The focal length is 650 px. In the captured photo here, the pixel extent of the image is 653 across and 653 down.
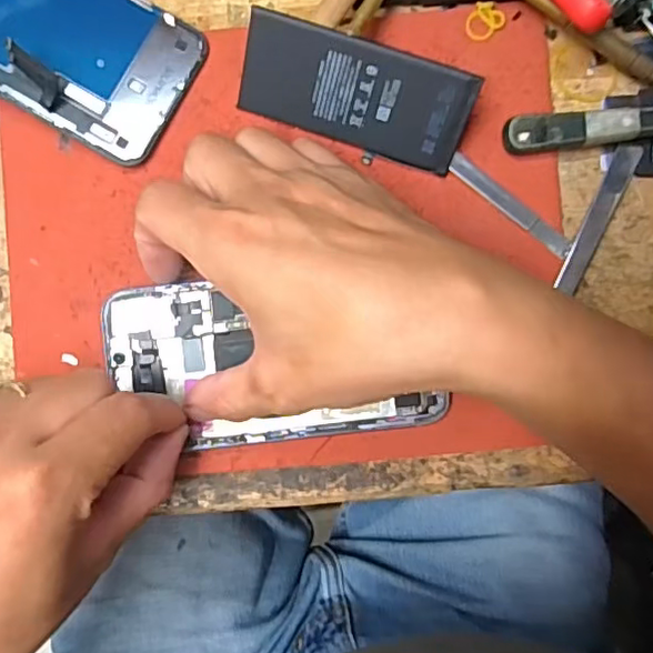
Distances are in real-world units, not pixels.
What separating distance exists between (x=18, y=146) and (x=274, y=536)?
313mm

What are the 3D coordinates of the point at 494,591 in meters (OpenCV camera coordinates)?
(0.117, 0.185, 0.451)

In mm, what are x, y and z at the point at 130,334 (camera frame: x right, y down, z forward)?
(-88, 4, 288)

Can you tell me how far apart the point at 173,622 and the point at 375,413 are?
8.32 inches

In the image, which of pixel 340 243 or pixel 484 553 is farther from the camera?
pixel 484 553

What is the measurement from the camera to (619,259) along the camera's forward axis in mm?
302

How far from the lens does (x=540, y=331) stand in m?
0.207

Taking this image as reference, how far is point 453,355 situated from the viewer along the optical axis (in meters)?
0.206

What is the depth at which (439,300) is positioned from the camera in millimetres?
207

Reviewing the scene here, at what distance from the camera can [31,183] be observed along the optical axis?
29.6 cm

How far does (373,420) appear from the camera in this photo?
0.953ft

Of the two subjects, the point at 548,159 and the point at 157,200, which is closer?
the point at 157,200

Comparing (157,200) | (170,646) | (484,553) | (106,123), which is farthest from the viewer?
(484,553)

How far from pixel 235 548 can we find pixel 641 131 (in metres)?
0.334

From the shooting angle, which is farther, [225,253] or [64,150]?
[64,150]

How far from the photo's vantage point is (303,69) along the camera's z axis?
0.281 meters

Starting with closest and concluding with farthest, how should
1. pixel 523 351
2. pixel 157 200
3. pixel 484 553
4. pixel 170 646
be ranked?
pixel 523 351
pixel 157 200
pixel 170 646
pixel 484 553

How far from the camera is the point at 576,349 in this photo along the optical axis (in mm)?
210

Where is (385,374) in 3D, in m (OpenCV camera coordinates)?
(0.019, 0.016, 0.213)

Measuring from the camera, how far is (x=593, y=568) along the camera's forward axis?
480 millimetres

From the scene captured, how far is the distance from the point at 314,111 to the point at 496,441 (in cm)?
17.0

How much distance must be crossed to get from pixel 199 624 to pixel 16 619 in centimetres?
20.9

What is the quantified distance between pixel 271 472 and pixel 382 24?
0.213 m
